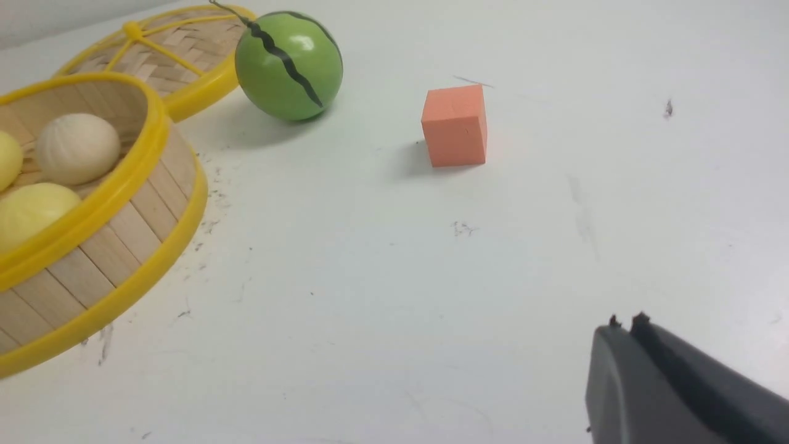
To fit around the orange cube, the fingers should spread 36 mm.
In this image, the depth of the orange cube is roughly 318 mm.
